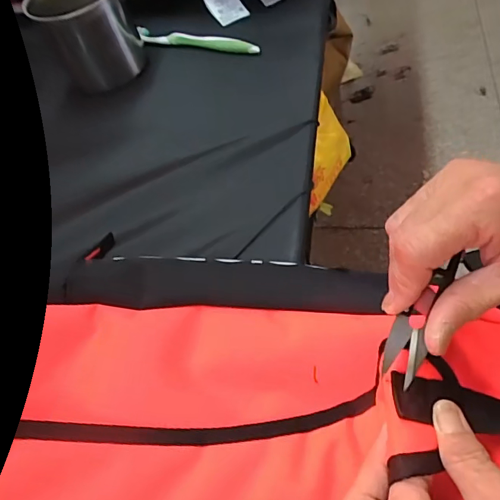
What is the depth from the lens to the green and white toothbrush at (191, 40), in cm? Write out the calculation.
Edge pixels: (139, 35), (260, 49)
True size across the view: about 14.5 cm
Size in the image = sqrt((260 - 139)^2 + (49 - 35)^2) = 122 px
Focal length: about 450 px
Depth = focal length * true size / size in the image = 450 * 14.5 / 122 = 53.5 cm
